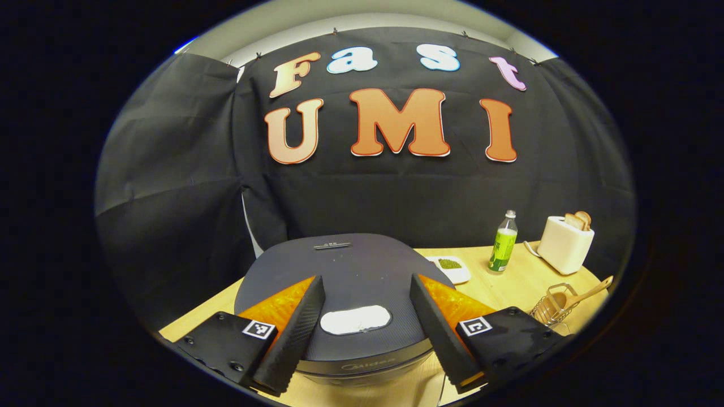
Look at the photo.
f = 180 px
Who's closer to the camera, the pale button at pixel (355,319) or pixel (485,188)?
the pale button at pixel (355,319)
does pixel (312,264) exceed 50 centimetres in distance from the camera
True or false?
false
